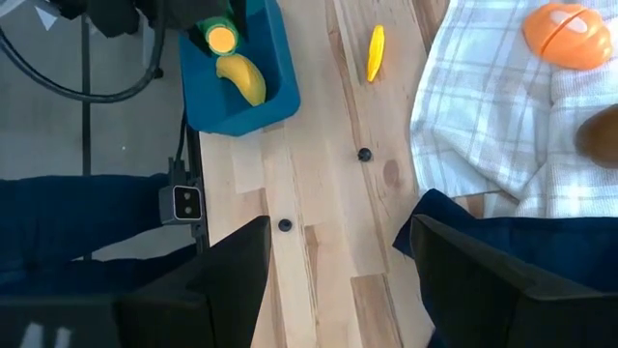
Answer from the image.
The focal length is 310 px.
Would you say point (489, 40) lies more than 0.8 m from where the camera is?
No
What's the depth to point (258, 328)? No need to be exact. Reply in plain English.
About 0.37 m.
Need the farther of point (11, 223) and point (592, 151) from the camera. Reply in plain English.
I'd go with point (11, 223).
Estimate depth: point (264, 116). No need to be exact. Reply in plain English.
The camera is 0.37 m from point (264, 116).
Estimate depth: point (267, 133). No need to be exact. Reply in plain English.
Roughly 0.40 m.
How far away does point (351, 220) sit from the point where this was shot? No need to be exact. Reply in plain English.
Approximately 0.35 m.
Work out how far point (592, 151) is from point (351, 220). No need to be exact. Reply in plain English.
Around 0.22 m, point to point.
